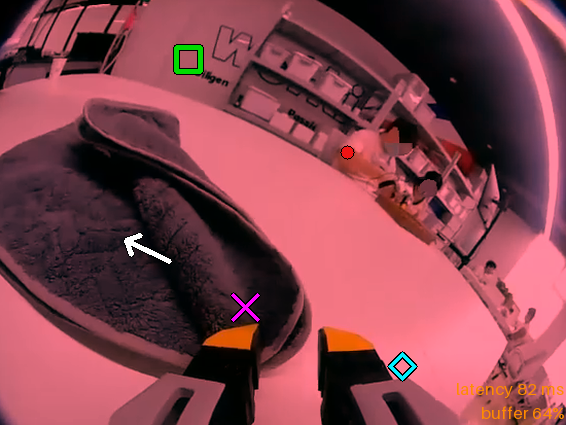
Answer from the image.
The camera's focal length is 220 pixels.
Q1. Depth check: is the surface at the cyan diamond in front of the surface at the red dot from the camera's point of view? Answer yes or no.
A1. yes

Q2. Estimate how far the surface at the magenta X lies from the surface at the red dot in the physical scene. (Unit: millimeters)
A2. 1278

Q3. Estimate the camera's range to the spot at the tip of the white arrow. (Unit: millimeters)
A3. 118

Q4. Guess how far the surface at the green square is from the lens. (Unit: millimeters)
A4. 1990

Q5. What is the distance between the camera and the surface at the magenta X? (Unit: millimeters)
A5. 112

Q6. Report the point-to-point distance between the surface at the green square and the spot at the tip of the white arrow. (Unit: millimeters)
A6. 2869

